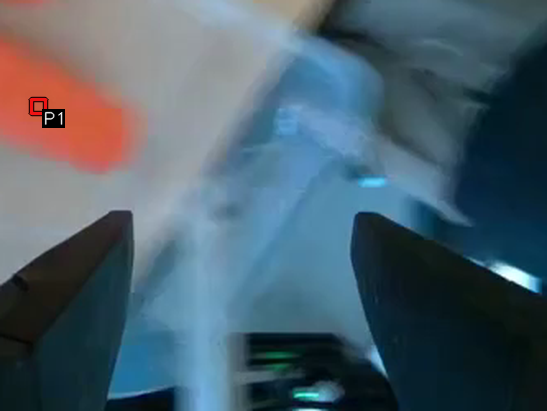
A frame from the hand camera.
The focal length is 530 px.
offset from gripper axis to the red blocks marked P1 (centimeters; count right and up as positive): -7.3, 0.1
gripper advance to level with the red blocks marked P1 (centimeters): 9.8
